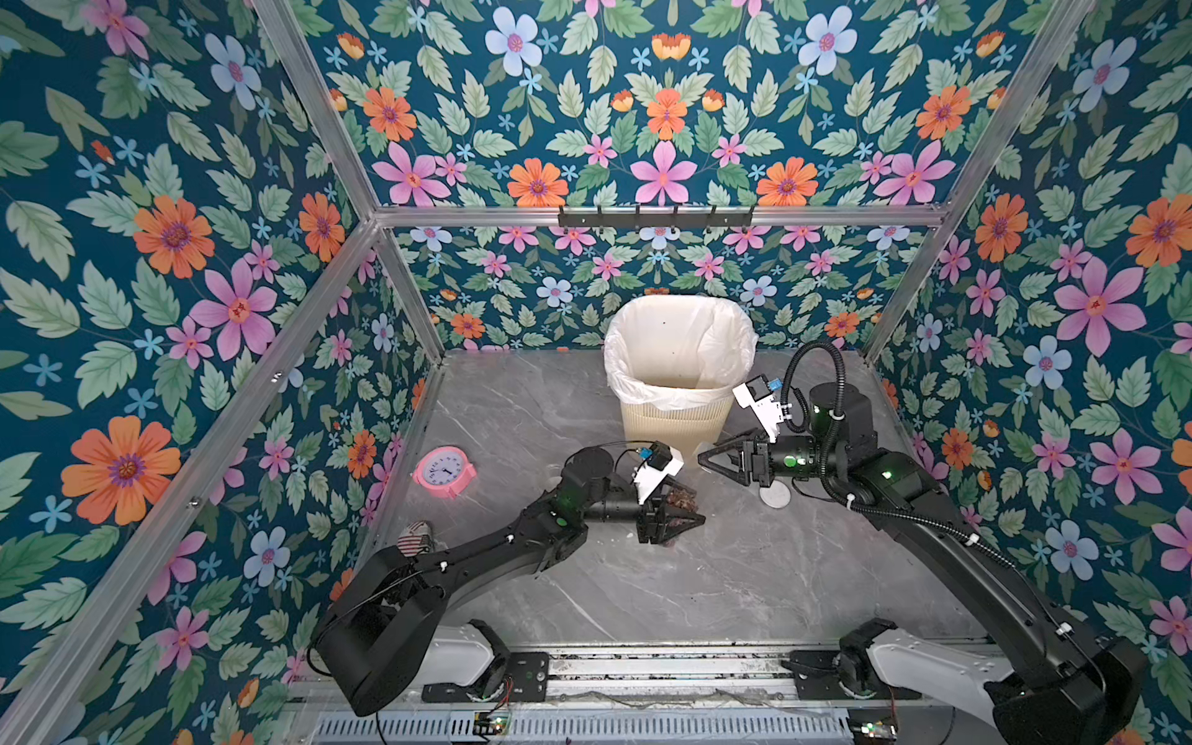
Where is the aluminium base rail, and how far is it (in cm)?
(594, 695), 73.6 cm
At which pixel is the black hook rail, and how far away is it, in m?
(598, 218), 0.935 m
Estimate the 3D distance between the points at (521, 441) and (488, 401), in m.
0.16
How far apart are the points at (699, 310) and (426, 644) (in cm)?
71.2
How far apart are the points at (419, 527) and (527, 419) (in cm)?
32.9
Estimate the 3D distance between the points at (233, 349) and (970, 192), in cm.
130.2
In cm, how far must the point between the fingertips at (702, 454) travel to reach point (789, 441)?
12.6
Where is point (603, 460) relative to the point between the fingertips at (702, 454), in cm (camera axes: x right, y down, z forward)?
-14.5, 0.2, -4.1
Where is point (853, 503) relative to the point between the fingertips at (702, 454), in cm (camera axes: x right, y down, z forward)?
15.3, 3.7, -14.4
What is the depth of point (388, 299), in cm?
104.9
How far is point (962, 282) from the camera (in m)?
0.95
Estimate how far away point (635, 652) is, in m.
0.78
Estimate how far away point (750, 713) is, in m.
0.72
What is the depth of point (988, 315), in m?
0.87
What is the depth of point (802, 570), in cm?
86.7
